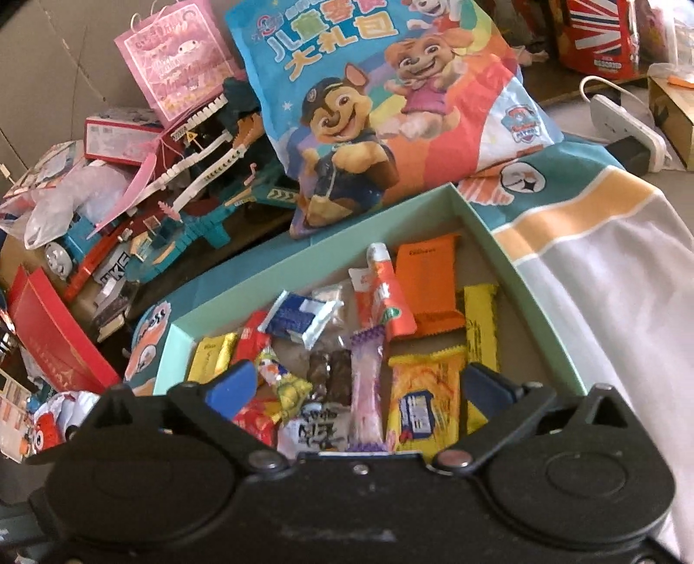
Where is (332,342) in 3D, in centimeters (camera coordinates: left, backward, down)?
(2.4, -28.3, 4.9)

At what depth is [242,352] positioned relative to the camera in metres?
0.331

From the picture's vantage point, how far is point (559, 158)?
0.946 feet

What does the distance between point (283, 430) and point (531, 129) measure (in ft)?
1.350

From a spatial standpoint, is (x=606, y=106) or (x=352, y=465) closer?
(x=352, y=465)

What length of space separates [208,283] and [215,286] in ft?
0.089

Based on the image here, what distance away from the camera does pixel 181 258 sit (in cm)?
60.2

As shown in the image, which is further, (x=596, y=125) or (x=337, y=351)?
(x=596, y=125)

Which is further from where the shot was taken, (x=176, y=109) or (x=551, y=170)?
(x=176, y=109)

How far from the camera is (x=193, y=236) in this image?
0.513 m

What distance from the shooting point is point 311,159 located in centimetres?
38.6

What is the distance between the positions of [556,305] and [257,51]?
0.585 m

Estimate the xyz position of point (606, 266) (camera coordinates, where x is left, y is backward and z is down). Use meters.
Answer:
(-0.215, -0.221, -0.018)

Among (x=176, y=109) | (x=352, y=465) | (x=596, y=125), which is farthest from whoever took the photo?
(x=176, y=109)

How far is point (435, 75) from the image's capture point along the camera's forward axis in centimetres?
33.2

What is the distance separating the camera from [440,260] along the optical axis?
0.927 feet

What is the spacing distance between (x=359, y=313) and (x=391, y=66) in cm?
34.3

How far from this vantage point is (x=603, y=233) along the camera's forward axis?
24.0 centimetres

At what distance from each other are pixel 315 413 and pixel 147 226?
585mm

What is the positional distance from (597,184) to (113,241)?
2.983 ft

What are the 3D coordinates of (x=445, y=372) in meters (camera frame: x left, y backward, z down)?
(-0.061, -0.216, 0.060)

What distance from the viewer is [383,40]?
380 mm

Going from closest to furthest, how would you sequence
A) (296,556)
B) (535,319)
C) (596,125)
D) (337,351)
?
(296,556)
(535,319)
(337,351)
(596,125)
